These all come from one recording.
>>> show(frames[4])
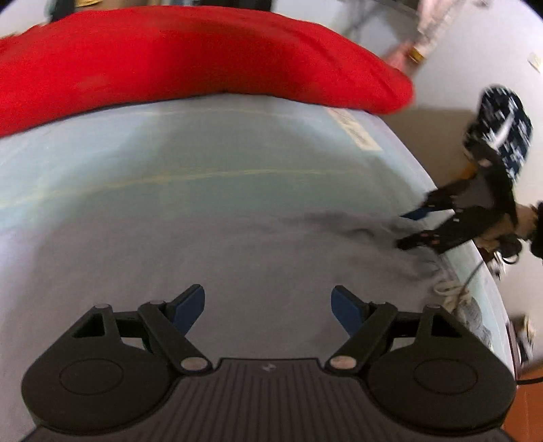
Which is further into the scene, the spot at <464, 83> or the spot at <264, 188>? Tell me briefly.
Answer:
The spot at <464, 83> is the farther one.
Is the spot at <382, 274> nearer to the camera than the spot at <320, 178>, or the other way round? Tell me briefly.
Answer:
Should be the spot at <382, 274>.
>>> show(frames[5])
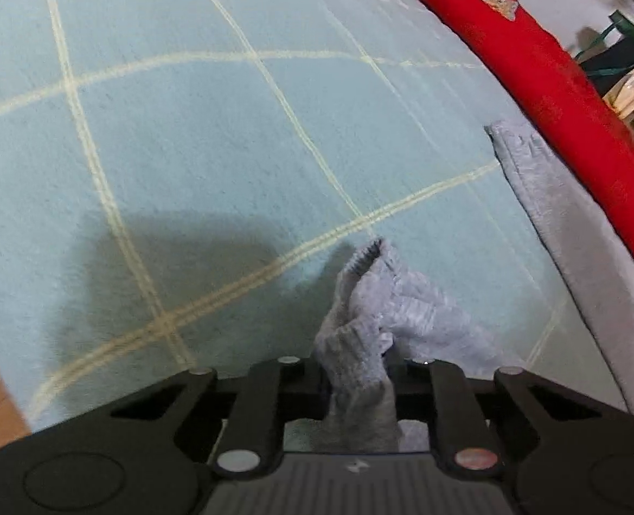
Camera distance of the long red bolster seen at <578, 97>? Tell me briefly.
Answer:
596 mm.
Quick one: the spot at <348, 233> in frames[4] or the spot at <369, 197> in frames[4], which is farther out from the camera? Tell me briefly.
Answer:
I'd go with the spot at <369, 197> in frames[4].
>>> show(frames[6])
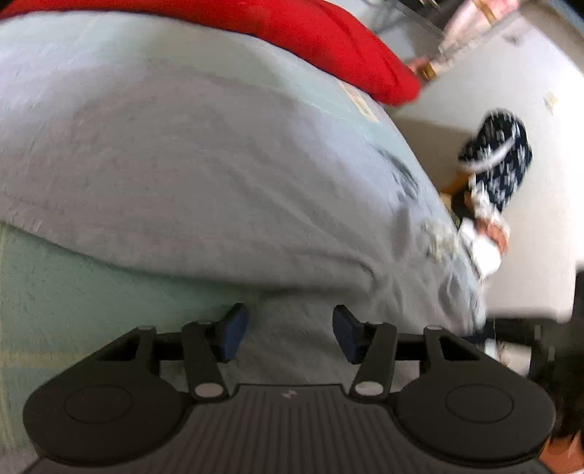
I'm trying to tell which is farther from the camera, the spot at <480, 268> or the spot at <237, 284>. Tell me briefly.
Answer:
The spot at <480, 268>, it's more distant.
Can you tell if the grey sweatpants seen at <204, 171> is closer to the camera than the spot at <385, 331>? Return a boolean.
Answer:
False
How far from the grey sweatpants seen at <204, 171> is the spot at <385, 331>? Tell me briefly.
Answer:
roughly 153 mm
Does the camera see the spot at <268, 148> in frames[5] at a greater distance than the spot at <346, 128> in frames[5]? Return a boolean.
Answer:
False
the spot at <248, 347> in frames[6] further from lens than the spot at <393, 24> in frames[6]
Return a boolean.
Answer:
False
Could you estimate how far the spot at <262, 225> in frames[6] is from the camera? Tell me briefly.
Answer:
It's about 185 mm away.
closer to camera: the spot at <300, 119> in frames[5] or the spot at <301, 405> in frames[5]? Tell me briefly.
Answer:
The nearer one is the spot at <301, 405> in frames[5].
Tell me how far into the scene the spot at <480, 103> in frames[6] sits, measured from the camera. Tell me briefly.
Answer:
Close to 1226 mm.
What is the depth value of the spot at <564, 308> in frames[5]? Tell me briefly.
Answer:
358 mm.
